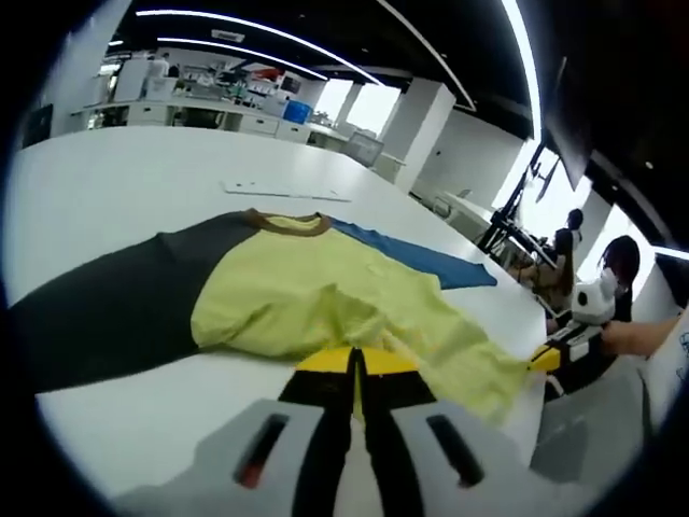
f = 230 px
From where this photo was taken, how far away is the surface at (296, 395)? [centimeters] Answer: 6.7 centimeters.
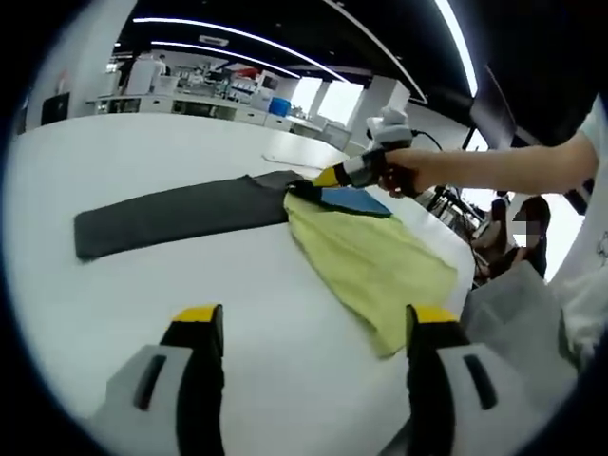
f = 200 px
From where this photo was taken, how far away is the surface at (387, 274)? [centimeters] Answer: 28.6 centimeters.
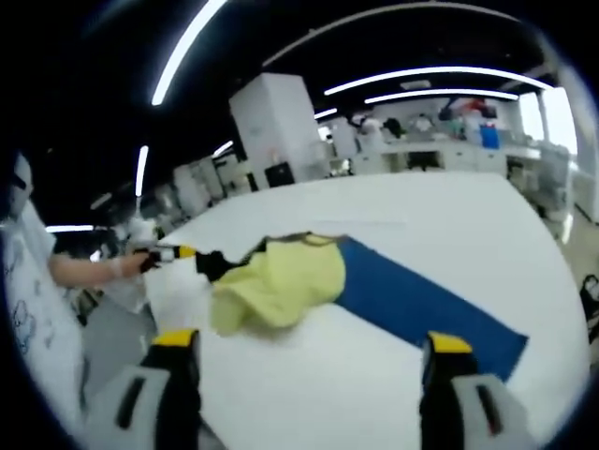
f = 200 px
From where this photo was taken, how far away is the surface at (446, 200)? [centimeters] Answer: 52.0 centimeters.
